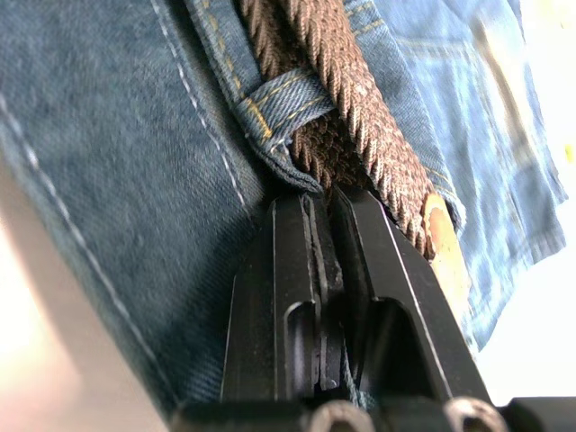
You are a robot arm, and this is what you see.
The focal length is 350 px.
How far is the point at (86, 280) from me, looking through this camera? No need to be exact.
Around 6cm.
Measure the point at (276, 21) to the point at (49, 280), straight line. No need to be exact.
roughly 8cm
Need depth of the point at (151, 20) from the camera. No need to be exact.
That's 8cm.
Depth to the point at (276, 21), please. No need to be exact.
Roughly 9cm from the viewpoint.
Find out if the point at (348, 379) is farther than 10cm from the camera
No.
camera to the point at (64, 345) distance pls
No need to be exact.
Maybe 6cm.
